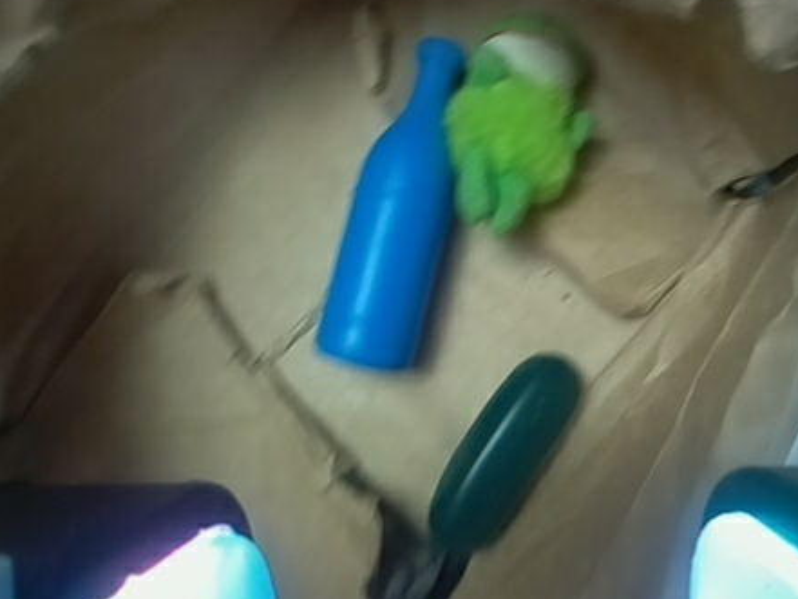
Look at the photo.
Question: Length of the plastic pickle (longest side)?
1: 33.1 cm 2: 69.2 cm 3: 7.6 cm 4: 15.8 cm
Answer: 3

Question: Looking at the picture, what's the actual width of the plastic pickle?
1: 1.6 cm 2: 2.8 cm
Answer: 2

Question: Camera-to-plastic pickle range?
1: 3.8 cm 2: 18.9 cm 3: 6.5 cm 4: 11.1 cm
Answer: 2

